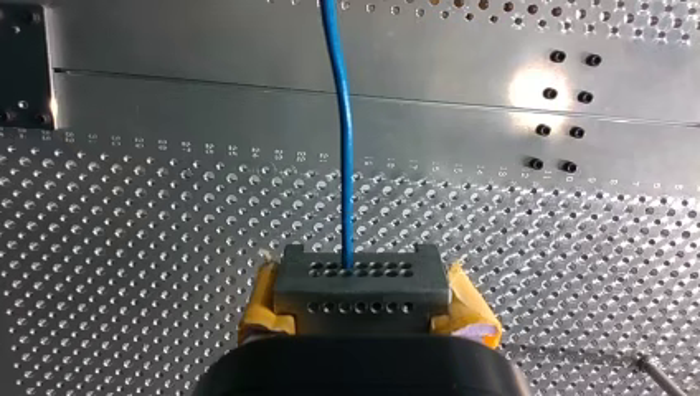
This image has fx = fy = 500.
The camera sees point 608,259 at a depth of 47 centimetres.
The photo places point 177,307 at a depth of 48 centimetres.
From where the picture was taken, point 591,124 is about 43 centimetres away.
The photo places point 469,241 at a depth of 47 centimetres.
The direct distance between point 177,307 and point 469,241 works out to 29 centimetres.
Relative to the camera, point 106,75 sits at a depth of 42 centimetres.
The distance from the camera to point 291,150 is 44 centimetres.
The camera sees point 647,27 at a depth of 41 centimetres.
